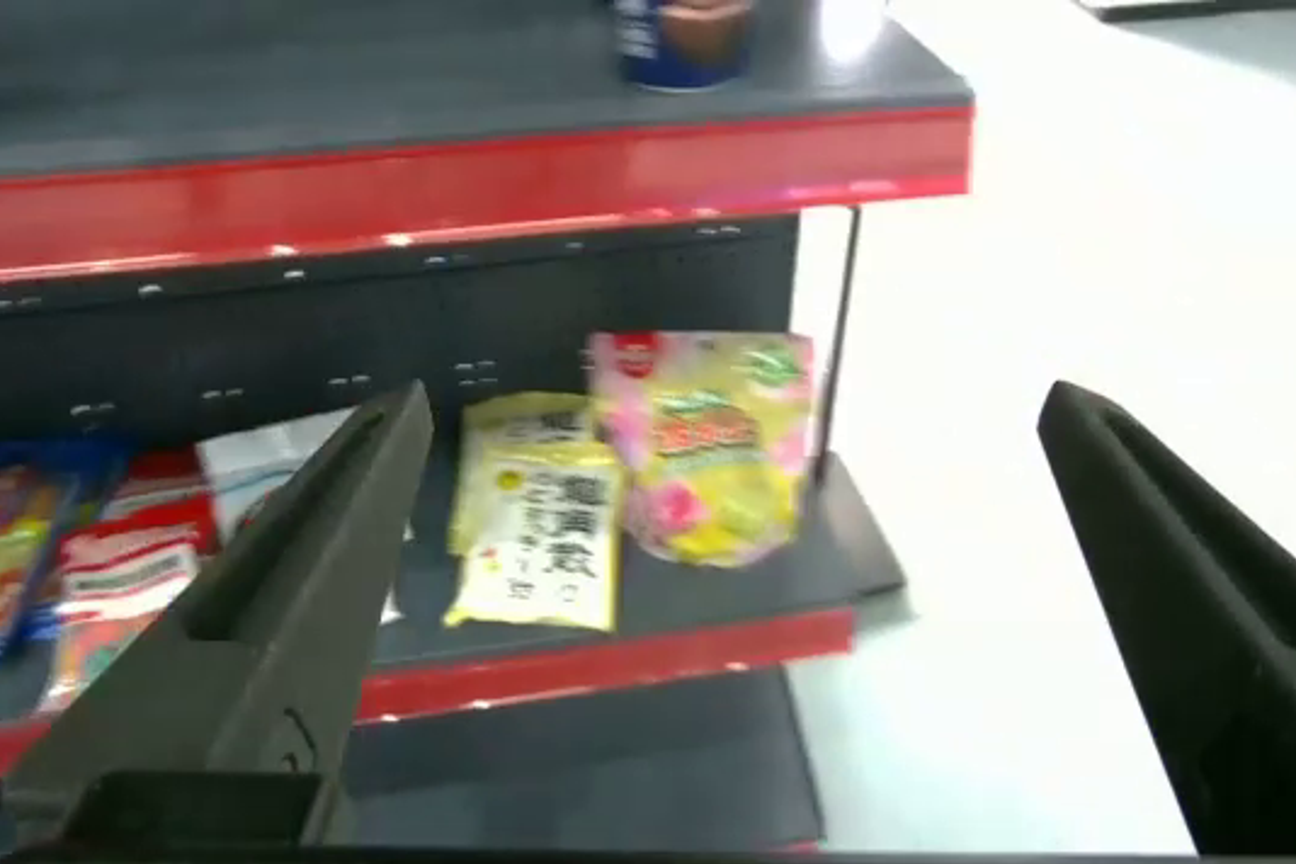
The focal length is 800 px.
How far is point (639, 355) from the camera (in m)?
0.598
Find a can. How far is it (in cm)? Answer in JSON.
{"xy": [690, 49], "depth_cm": 34.5}
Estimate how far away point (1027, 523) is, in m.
1.361
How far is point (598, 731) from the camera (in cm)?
99.8
